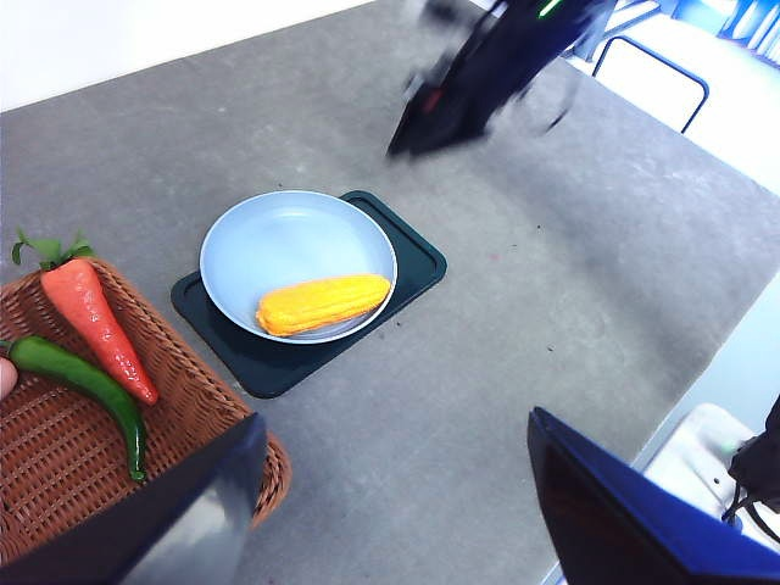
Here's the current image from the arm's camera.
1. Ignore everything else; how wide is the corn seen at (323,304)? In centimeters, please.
About 4.9 cm.
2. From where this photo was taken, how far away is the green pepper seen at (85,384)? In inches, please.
Close to 17.9 in.
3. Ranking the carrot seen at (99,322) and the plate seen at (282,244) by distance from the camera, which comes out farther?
That would be the plate.
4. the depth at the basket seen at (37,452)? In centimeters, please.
That's 44.3 cm.
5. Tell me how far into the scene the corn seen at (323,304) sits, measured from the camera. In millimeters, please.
It's roughly 544 mm from the lens.
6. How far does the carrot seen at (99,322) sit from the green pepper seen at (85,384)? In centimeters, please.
The distance is about 5.2 cm.
